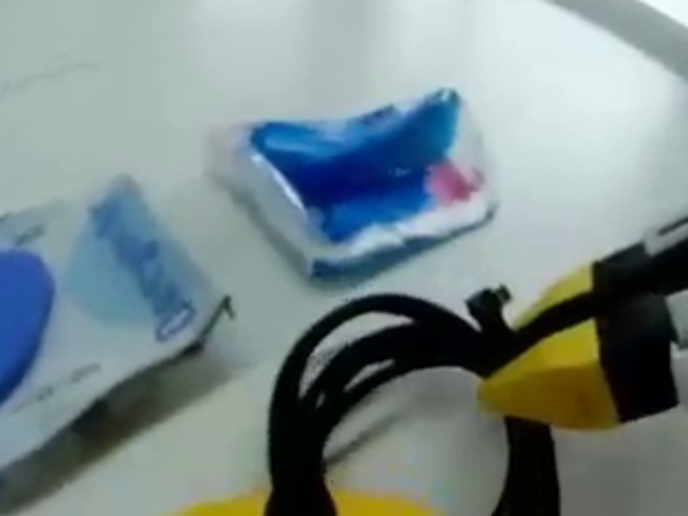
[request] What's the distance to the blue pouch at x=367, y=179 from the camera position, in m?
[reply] Roughly 0.232 meters.
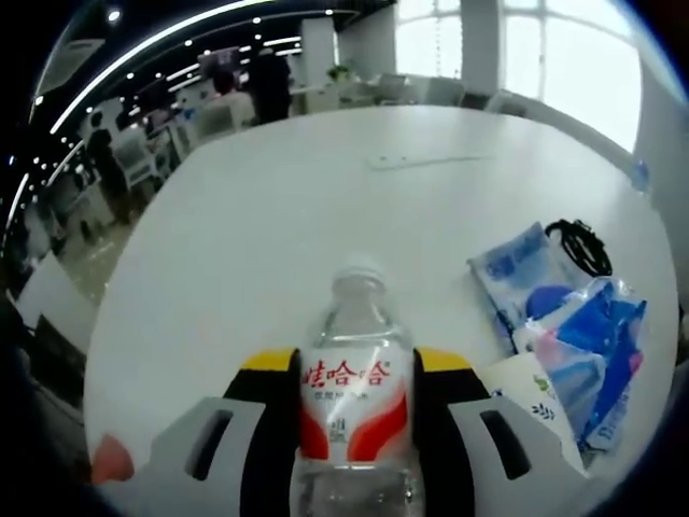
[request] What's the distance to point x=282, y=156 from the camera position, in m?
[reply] Roughly 0.403 meters.
